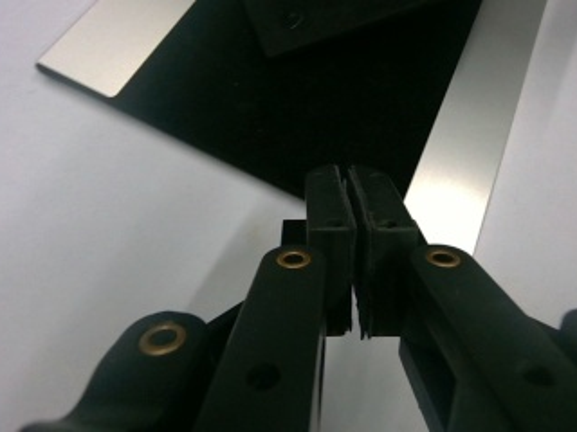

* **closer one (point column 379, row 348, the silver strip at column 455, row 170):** point column 379, row 348
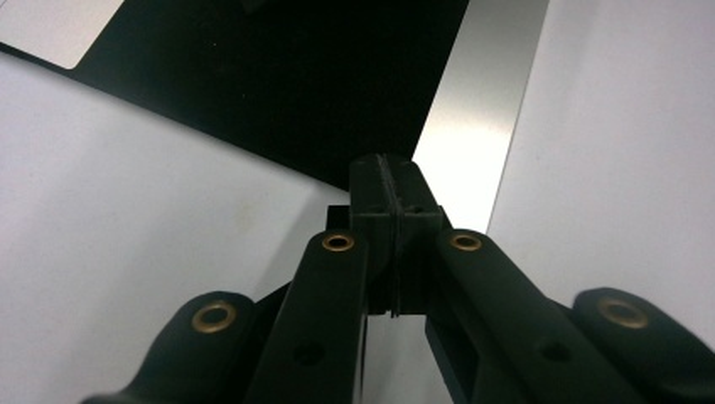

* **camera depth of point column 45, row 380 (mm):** 88
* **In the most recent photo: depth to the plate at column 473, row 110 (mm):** 129
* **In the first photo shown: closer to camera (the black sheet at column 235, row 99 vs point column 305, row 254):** point column 305, row 254
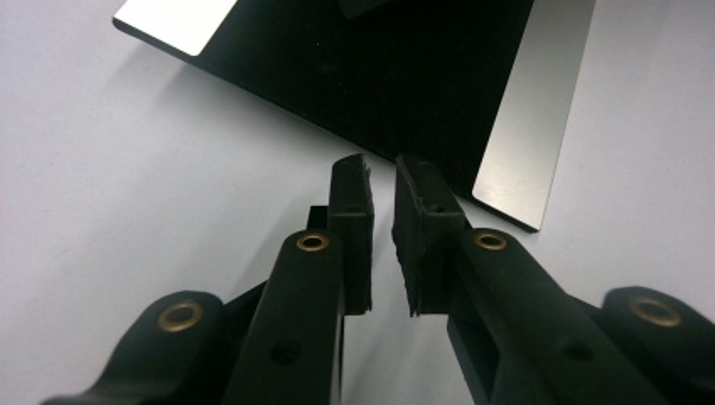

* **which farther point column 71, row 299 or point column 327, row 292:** point column 71, row 299
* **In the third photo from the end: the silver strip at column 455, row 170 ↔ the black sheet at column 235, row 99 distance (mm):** 87
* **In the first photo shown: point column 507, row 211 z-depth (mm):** 141
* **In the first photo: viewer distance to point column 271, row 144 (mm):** 140
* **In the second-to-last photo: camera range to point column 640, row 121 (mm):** 138
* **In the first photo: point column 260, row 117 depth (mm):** 143
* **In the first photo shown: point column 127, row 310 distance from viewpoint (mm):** 116
